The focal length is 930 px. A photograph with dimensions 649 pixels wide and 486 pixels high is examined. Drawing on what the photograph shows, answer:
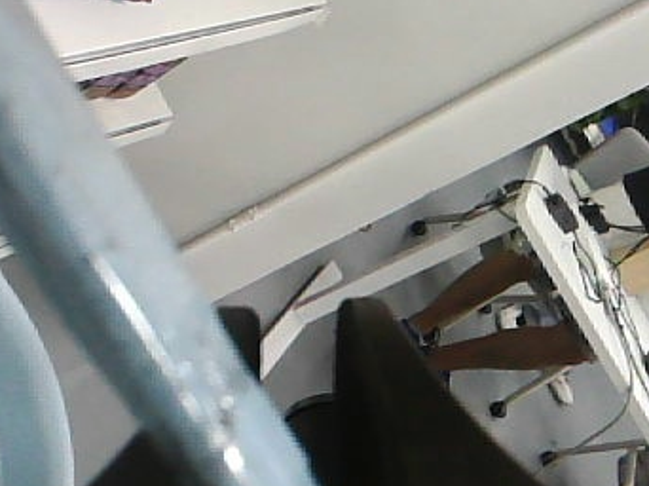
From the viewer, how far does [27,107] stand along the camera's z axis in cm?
6.1

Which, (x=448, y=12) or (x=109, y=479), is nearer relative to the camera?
(x=109, y=479)

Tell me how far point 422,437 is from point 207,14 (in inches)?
36.95

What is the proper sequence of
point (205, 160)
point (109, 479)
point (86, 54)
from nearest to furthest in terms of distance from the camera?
1. point (109, 479)
2. point (86, 54)
3. point (205, 160)

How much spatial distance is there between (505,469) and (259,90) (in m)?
1.492

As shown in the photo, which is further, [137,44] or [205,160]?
[205,160]

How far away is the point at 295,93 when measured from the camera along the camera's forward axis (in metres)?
1.544

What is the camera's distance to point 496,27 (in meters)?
1.441

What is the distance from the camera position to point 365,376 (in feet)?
0.317

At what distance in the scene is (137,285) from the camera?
6.8 centimetres

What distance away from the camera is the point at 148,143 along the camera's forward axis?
1.610 m

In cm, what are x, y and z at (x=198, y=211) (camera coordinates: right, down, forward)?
(-23.0, -5.5, 170.4)

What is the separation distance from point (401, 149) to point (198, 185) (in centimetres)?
36.9

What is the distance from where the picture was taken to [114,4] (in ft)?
2.683

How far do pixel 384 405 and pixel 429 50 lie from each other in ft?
4.695

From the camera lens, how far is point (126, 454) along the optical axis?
0.277 feet

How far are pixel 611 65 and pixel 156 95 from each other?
706mm

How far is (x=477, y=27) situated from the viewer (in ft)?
4.745

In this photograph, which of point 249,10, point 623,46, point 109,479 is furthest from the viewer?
point 623,46

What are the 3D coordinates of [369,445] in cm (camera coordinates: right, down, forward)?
(0.4, 1.8, 9.0)

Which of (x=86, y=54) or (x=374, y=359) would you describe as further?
(x=86, y=54)

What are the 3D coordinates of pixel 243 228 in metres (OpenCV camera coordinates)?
(-0.147, -0.024, 1.704)

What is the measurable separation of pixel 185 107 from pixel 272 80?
15.8cm
